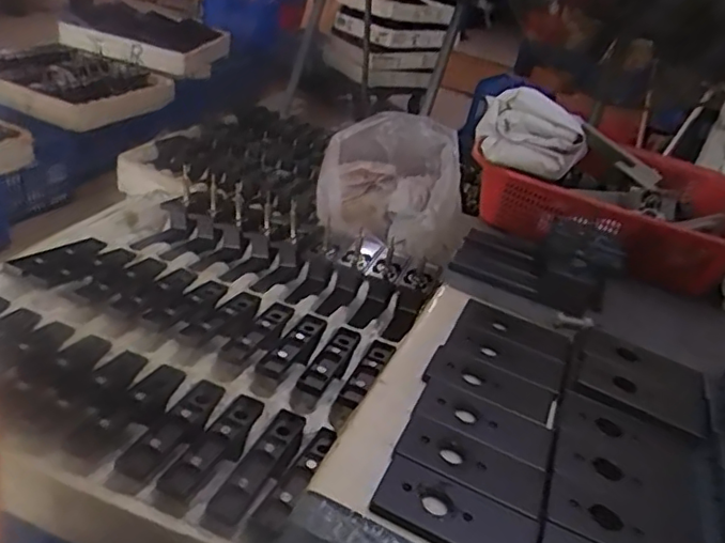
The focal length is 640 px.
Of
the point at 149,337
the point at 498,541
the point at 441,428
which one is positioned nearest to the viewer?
the point at 498,541

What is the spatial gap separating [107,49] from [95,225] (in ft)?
6.21

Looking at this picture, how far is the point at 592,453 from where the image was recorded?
0.48 m

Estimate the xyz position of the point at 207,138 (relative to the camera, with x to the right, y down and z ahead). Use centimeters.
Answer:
(-39.1, -33.7, 161.8)

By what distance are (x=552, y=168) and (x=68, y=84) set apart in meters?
2.15

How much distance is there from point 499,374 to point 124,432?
39.2 centimetres

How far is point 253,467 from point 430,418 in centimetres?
20.5

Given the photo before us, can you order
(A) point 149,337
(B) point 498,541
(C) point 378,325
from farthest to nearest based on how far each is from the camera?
(C) point 378,325 → (A) point 149,337 → (B) point 498,541

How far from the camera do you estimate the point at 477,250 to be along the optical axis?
0.77 meters

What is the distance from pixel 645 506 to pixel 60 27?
109.53 inches

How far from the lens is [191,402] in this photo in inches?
26.19

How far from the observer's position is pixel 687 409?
0.54 metres

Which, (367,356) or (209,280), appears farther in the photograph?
(209,280)

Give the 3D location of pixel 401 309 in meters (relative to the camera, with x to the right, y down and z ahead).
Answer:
(0.056, 0.054, 0.914)

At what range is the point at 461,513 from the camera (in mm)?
417

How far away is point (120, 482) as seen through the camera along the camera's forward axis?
55.7cm

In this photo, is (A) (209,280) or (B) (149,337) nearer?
(B) (149,337)

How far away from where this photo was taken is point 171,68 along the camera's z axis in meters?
2.53

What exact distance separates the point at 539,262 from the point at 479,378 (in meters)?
0.25

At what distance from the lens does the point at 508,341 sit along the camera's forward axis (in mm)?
608

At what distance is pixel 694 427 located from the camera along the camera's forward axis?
52.2cm

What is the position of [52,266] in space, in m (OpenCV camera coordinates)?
(-0.382, -0.006, 0.788)

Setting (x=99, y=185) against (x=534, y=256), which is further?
(x=99, y=185)
